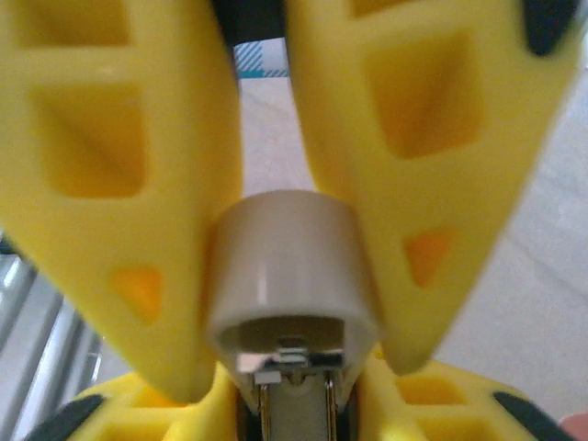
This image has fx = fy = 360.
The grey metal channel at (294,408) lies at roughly 67mm from the camera.
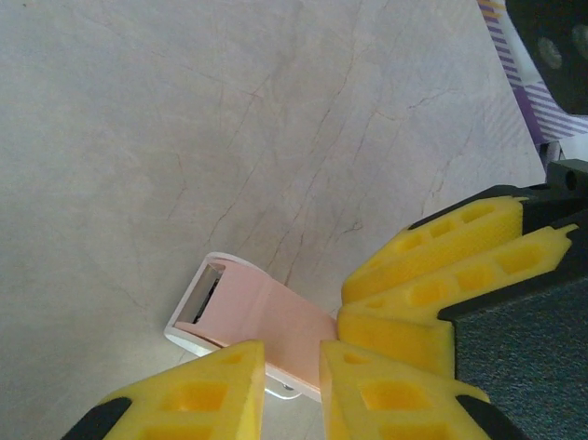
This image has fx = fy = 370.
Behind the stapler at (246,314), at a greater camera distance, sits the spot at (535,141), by 370mm.
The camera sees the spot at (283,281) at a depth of 146mm.
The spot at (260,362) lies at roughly 81mm from the camera.
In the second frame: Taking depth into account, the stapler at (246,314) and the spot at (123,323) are 38mm apart.
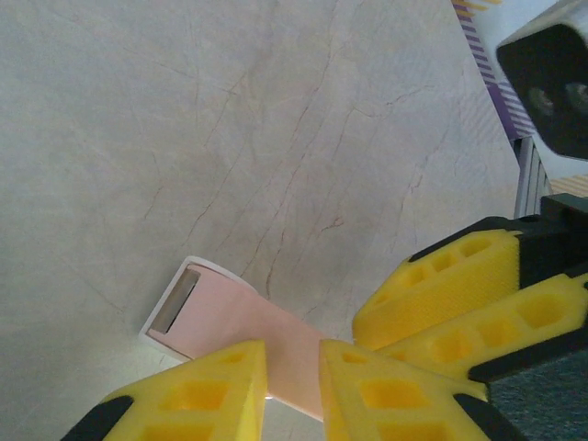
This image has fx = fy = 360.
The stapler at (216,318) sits 94mm from the camera.
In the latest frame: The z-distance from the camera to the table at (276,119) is 155mm.
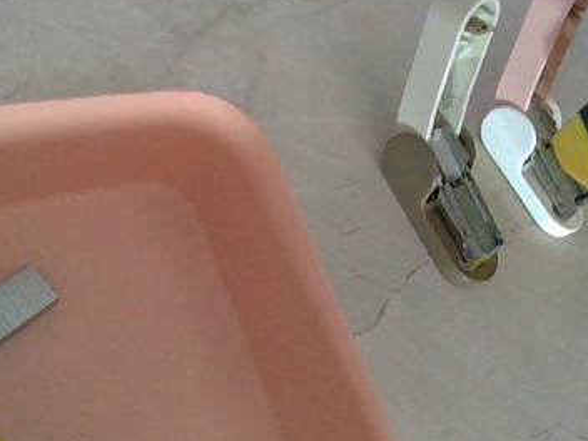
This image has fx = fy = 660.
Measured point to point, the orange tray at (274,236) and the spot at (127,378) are 57mm apart.
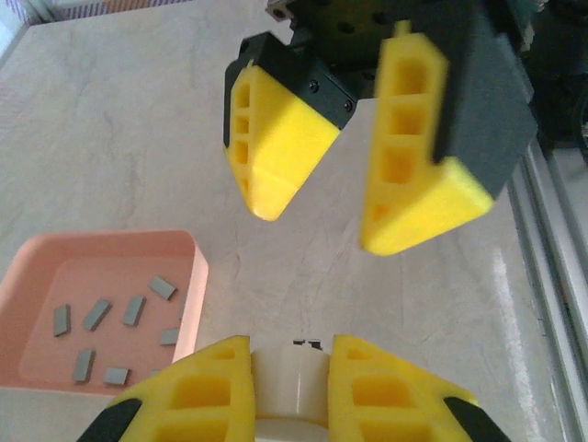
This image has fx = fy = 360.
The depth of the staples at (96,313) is 323mm.
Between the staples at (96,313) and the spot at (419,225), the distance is 314mm.
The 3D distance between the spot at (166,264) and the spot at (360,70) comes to 255mm.
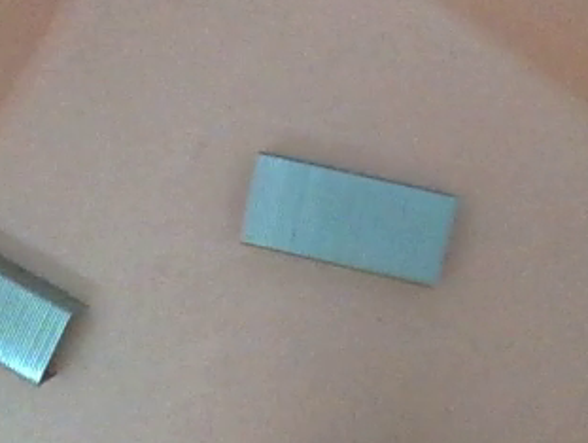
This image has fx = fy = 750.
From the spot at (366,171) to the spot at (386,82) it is 12mm.
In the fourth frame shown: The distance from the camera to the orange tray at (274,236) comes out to 184mm.
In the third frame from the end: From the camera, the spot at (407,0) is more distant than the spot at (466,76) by 73mm.
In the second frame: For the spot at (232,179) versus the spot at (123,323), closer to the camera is the spot at (123,323).
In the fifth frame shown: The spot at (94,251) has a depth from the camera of 348mm.
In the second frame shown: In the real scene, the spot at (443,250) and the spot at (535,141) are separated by 452mm, point to point.
